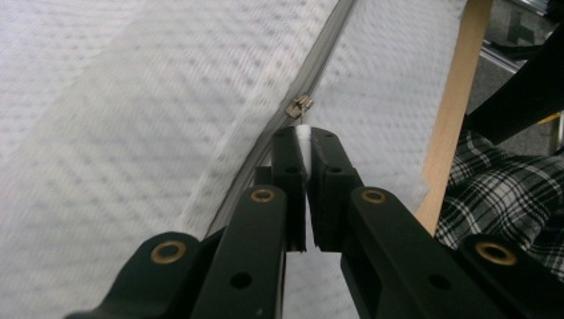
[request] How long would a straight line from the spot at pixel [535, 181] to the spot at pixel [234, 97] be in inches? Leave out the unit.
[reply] 10.3
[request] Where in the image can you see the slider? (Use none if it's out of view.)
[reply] [299, 108]
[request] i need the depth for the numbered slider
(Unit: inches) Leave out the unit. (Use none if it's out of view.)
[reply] none
